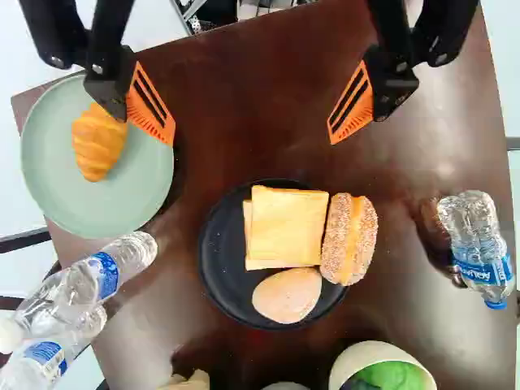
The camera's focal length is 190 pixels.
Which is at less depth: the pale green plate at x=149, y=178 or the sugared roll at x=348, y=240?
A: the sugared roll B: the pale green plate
A
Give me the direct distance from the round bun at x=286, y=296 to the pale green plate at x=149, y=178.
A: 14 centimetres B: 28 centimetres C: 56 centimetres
B
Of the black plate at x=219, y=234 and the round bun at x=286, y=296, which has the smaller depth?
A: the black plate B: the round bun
B
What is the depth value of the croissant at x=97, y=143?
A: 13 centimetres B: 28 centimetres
B
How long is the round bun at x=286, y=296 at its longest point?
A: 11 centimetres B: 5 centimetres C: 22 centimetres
A
